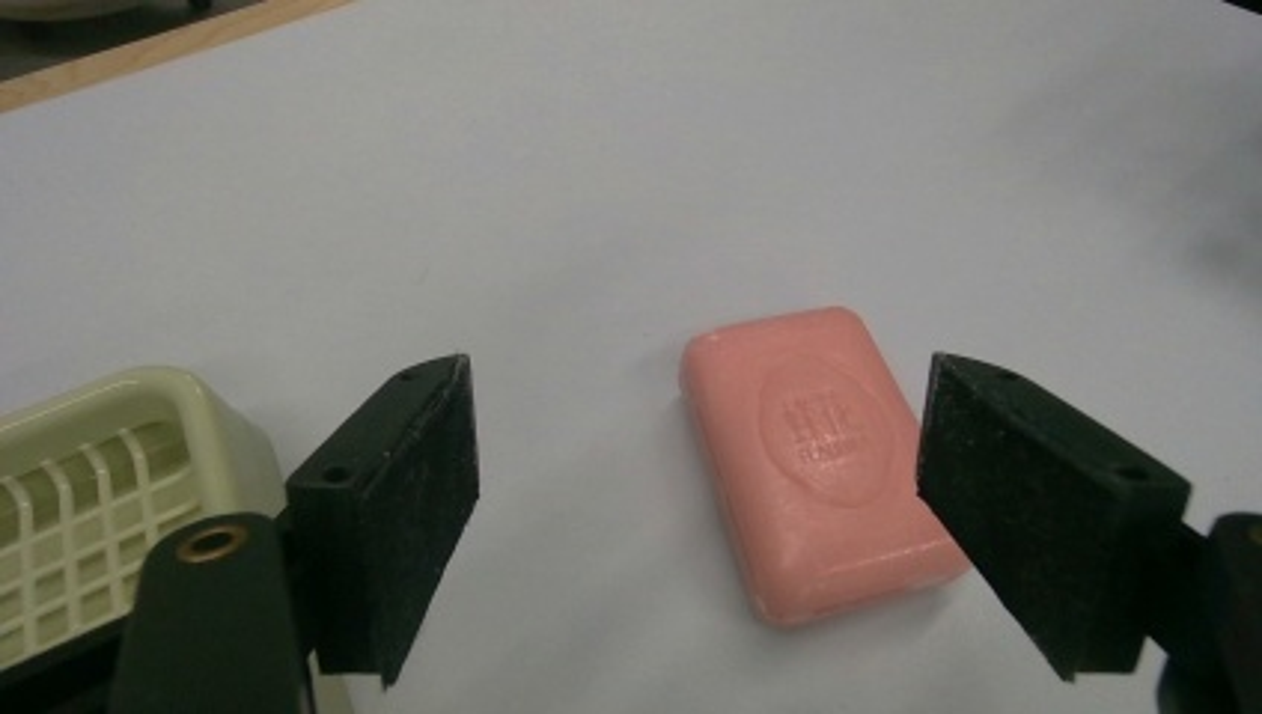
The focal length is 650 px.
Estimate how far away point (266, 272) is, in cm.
22.6
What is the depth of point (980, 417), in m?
0.086
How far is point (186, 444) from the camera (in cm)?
17.1
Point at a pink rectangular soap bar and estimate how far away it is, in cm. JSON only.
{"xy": [820, 462], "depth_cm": 15.5}
